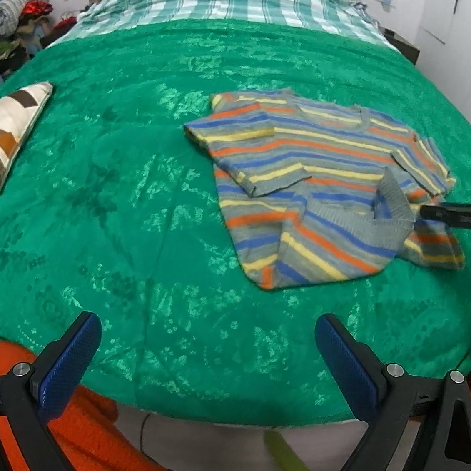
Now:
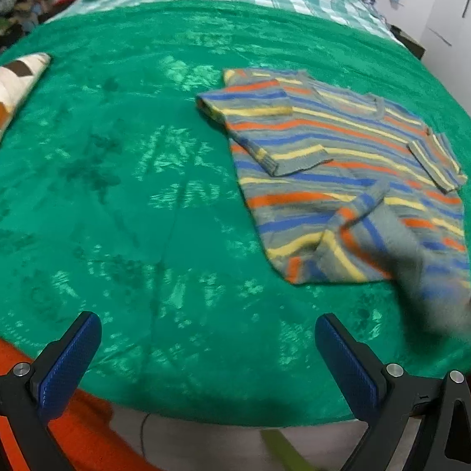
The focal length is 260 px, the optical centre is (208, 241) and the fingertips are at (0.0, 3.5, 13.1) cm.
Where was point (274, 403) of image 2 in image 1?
[255, 402]
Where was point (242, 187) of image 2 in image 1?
[222, 209]
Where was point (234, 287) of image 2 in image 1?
[214, 298]
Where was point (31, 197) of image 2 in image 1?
[41, 222]
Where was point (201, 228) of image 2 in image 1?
[186, 248]
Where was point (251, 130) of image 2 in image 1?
[233, 155]
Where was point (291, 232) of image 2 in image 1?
[265, 248]
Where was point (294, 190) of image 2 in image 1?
[268, 211]
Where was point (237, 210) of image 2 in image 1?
[219, 231]
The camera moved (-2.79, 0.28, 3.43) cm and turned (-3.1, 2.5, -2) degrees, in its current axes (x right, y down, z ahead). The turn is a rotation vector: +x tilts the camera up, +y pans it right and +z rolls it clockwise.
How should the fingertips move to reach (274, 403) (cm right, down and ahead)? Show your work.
Match in image 1: (255, 402)
Lens distortion: too large to triangulate
Estimated depth ≈ 18.1 cm
Right of the camera ≈ 5.5 cm
Down from the camera ≈ 13.5 cm
From the fingertips = (right, down, depth) - fingertips = (5.5, 13.5, 18.1) - (0.0, 3.5, 13.1) = (5.5, 10.0, 5.0) cm
Would the fingertips close on that exact spot? no
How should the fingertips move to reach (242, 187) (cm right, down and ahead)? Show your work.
Match in image 1: (222, 209)
Lens distortion: small
Corrected for the turn = (222, 209) rotated by (3.1, -2.5, 2) degrees = (212, 195)
Shift in x = 212 - 242 = -30 px
Pixels from centre = 212 - 208 = 4 px
Depth = (focal length × move right - pixels from centre × move ahead) / shift = (260 × (-2.79) - 4 × 3.43) / (-30) = (-725.4 - 13.72) / (-30) = -739.12 / (-30) = 24.6 cm
Right of the camera ≈ 3.3 cm
Down from the camera ≈ -5.3 cm
From the fingertips = (right, down, depth) - fingertips = (3.3, -5.3, 24.6) - (0.0, 3.5, 13.1) = (3.3, -8.8, 11.5) cm
Would the fingertips close on that exact spot? no
